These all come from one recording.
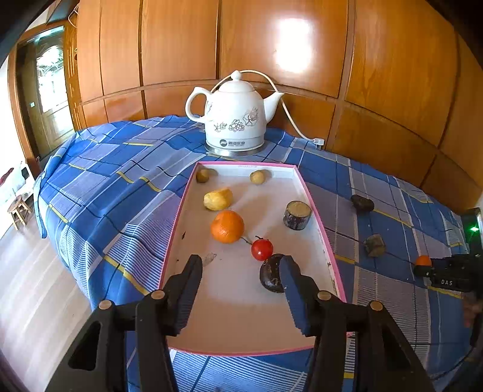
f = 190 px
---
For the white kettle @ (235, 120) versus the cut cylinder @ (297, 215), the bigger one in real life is the white kettle.
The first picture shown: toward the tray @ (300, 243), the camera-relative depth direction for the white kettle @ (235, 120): closer
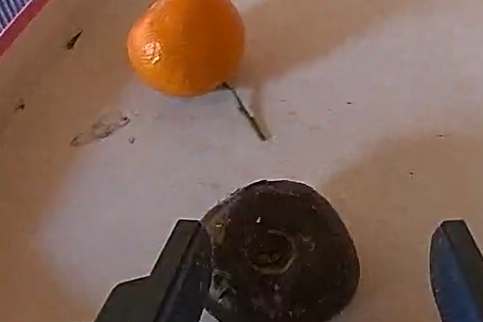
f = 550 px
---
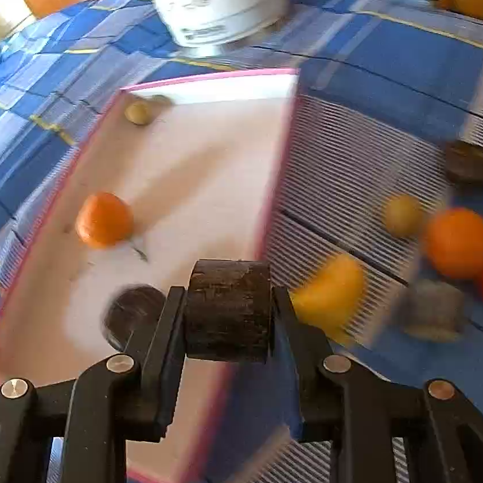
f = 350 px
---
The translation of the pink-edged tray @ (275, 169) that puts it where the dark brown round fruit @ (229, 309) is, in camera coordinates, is 2.9 cm to the left, 5.3 cm down and 11.4 cm back.
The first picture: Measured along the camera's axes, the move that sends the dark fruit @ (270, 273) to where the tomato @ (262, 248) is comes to 0.5 cm to the left, 2.0 cm up and 2.9 cm forward.
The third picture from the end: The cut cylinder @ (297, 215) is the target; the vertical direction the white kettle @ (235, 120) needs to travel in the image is down.
